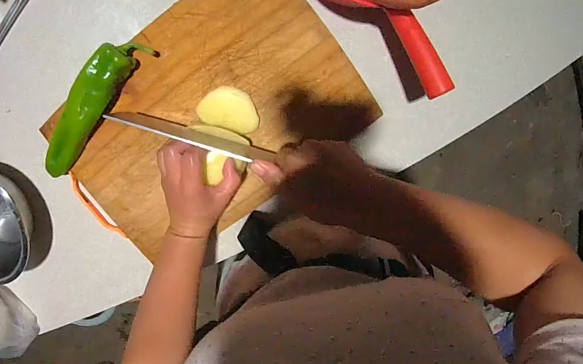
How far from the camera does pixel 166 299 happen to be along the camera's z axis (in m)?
0.373

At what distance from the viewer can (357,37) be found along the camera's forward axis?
479mm

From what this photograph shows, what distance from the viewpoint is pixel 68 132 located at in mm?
399

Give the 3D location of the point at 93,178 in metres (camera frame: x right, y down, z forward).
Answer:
(-0.271, -0.006, 0.455)

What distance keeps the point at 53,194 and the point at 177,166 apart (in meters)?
0.247

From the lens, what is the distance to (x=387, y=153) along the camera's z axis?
52.2 cm

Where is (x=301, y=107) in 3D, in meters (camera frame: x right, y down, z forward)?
(0.015, -0.095, 0.470)

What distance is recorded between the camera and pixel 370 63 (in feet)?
1.593

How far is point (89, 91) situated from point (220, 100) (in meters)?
0.161

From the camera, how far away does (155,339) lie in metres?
0.344

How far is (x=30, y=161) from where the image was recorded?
442mm

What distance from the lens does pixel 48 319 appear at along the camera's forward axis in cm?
52.6

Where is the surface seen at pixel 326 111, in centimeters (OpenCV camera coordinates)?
(4.8, -9.2, 47.8)

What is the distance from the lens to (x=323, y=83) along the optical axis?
46.2 cm

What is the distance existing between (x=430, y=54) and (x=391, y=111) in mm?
132
